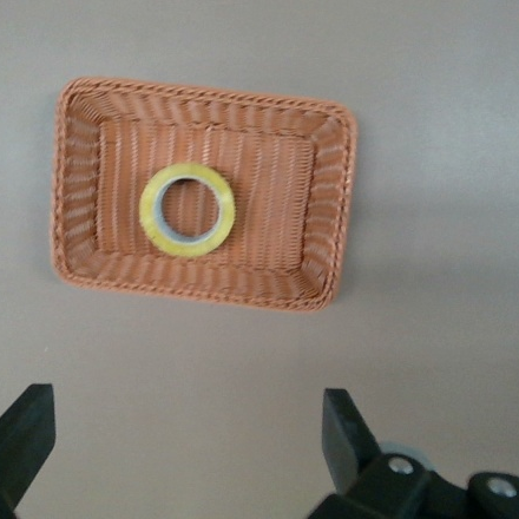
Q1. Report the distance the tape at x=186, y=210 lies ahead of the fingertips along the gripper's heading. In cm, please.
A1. Close to 44.2 centimetres.

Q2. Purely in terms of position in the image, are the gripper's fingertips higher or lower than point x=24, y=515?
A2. The gripper's fingertips are higher in the image.

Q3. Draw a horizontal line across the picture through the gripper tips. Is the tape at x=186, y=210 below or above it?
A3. The tape at x=186, y=210 appears above the gripper tips in the picture.

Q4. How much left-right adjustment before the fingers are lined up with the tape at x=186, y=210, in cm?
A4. Probably 3.2 centimetres left.

